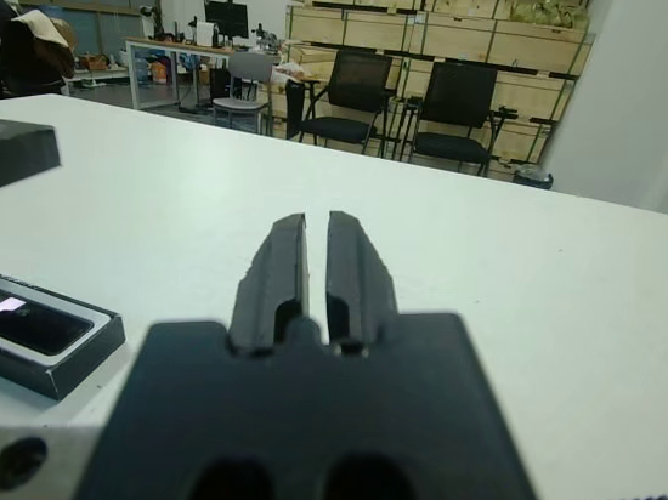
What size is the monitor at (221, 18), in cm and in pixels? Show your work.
True span ≈ 45.1 cm
Opposite edges: (205, 17), (247, 20)
Span in the image = sqrt((247 - 205)^2 + (20 - 17)^2) = 42 px
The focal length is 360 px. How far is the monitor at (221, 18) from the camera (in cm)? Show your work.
Distance = focal length * true span / span in the image = 360 * 45.1 / 42 = 386.6 cm
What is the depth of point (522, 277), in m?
0.346
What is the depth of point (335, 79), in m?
2.584
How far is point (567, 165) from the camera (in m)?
2.275
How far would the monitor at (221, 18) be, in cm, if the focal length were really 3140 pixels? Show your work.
Distance = focal length * true span / span in the image = 3140 * 45.1 / 42 = 3371.8 cm
